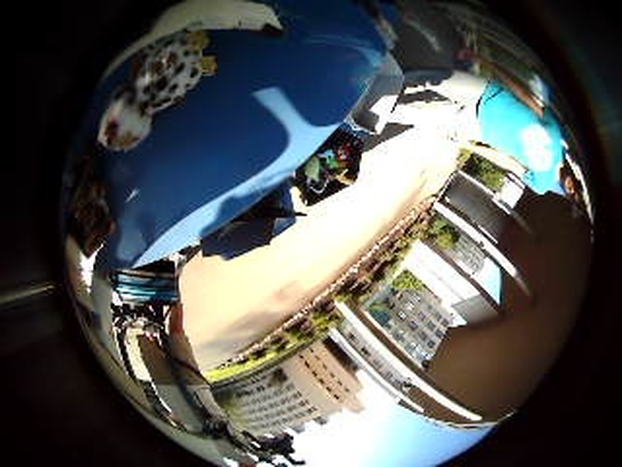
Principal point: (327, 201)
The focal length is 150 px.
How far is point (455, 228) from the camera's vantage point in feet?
18.710

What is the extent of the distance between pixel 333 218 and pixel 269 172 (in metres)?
2.046

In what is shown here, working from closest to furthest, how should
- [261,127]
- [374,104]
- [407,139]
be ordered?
[261,127] → [374,104] → [407,139]

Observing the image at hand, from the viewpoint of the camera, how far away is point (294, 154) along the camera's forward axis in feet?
0.850

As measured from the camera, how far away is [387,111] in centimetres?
54.0

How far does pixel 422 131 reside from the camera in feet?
7.991

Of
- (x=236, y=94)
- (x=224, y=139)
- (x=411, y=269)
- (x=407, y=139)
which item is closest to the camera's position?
(x=236, y=94)

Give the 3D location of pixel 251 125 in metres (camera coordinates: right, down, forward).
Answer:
(-0.106, -0.134, 0.182)

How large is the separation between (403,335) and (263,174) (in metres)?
7.529

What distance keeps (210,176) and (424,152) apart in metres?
4.188

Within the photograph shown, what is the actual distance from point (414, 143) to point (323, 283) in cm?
399.8

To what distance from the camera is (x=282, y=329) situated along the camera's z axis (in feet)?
12.790

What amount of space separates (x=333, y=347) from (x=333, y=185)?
6.746 metres

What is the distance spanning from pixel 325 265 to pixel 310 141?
3.114 m

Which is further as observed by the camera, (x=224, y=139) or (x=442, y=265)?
(x=442, y=265)

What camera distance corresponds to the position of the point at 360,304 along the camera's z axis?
495.7 cm

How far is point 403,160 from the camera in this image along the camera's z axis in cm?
266.4

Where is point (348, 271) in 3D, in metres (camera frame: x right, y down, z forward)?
(0.773, 1.653, 4.220)

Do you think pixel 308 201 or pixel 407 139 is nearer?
pixel 308 201

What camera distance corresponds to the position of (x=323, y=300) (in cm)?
447.7

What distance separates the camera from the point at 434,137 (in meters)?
2.796

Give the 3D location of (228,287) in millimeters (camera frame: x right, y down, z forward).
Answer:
(-1252, 935, 1615)

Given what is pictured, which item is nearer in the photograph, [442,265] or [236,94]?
[236,94]
